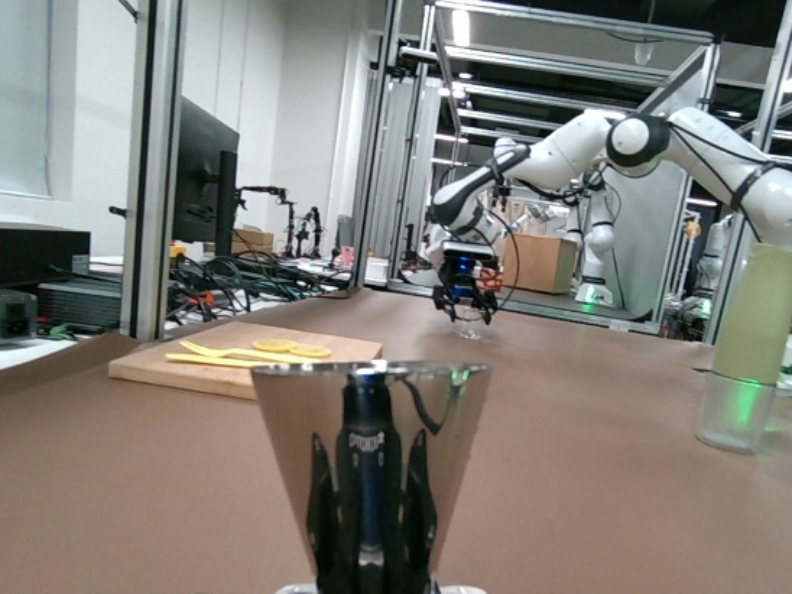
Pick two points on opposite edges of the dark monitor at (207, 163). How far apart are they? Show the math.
Real size ≈ 31.3 cm
Edges: (202, 240), (211, 115)
Size in pixels = sqrt((211 - 202)^2 + (240 - 115)^2) = 125 px
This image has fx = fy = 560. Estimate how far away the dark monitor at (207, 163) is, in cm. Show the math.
Distance from the camera = focal length * real size / size in pixels = 560 * 31.3 / 125 = 140.2 cm
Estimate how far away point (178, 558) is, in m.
0.290
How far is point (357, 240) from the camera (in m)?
1.865
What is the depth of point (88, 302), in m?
0.732
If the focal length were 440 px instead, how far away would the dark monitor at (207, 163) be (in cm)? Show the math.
Distance from the camera = focal length * real size / size in pixels = 440 * 31.3 / 125 = 110.2 cm
